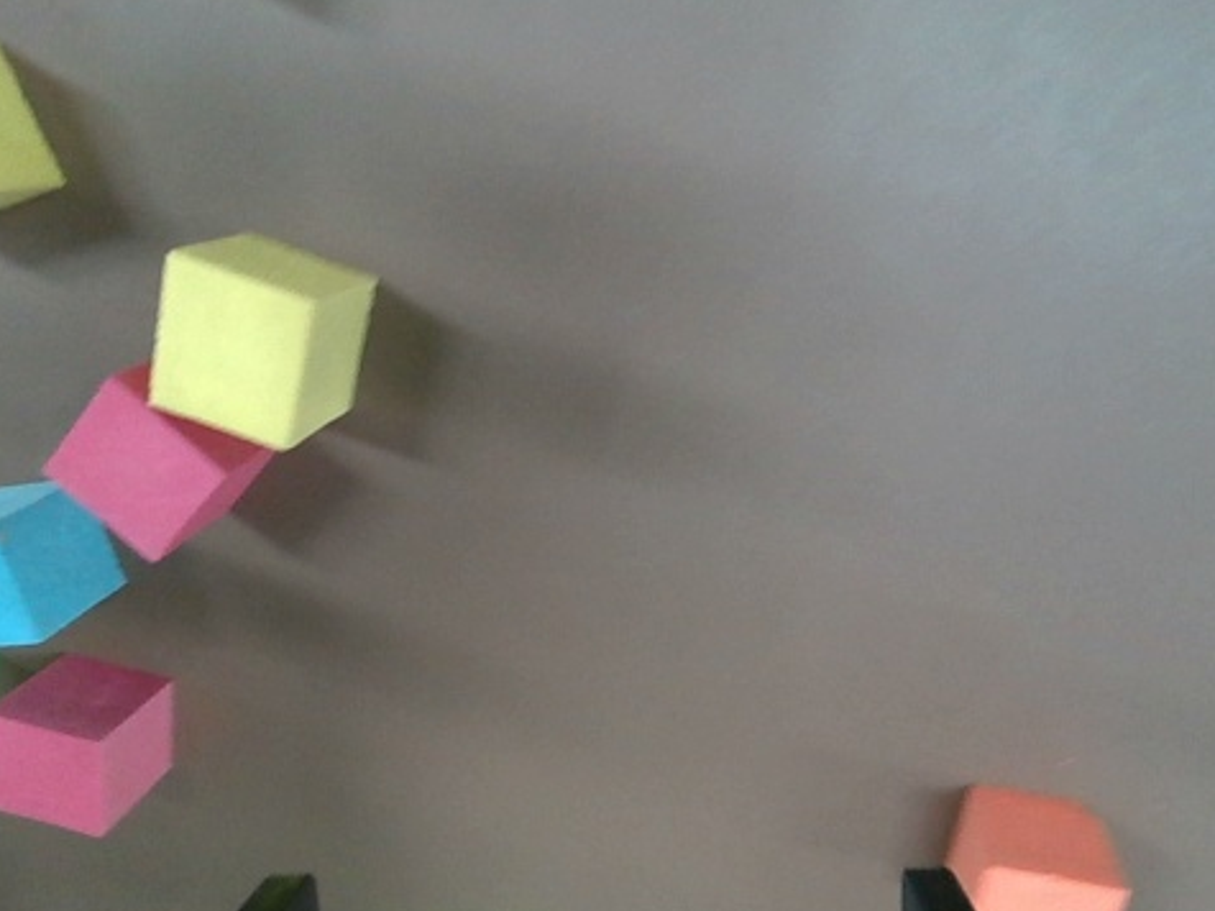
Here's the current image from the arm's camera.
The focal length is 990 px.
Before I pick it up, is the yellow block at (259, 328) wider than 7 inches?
No.

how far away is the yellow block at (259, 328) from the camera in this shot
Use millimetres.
Around 376 millimetres.

